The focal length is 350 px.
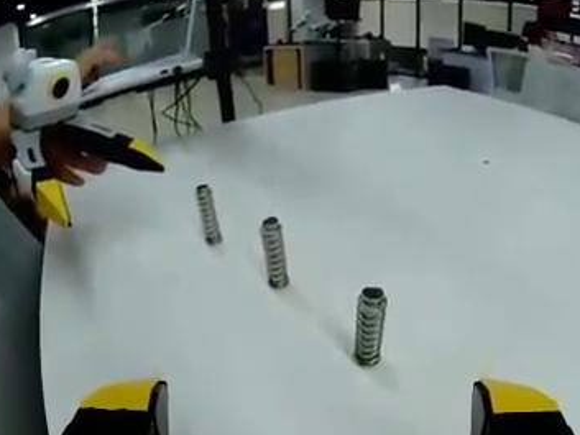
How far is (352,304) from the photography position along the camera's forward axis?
0.247 metres

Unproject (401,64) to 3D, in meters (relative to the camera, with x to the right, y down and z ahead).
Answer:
(1.819, -2.565, 5.204)

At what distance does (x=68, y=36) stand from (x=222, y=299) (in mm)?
6582

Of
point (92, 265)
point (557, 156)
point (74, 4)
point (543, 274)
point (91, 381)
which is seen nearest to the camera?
point (91, 381)

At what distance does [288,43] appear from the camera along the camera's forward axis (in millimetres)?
5136

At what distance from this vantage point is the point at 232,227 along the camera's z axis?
0.357m

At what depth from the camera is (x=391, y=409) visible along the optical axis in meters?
0.167

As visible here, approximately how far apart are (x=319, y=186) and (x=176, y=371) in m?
0.287

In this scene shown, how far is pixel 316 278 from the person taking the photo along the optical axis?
27.7 cm

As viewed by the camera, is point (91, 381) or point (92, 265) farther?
point (92, 265)

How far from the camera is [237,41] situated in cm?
542.9

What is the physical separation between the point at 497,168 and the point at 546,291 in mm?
283

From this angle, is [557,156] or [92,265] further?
[557,156]

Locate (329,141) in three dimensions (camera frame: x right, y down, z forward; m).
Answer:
(0.067, -0.130, 0.587)

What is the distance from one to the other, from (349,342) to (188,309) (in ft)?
0.409

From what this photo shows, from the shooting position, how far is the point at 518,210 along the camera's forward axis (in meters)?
0.344

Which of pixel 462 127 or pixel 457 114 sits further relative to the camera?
pixel 457 114

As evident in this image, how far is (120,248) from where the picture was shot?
13.40 inches

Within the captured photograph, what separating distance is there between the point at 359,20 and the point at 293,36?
45.00 inches

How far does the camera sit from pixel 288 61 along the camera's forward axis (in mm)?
5125

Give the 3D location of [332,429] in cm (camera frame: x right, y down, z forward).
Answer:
(2.2, 11.3, 16.1)

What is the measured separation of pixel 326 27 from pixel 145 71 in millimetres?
5543

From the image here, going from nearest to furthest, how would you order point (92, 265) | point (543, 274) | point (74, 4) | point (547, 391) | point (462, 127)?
point (547, 391) → point (543, 274) → point (92, 265) → point (462, 127) → point (74, 4)
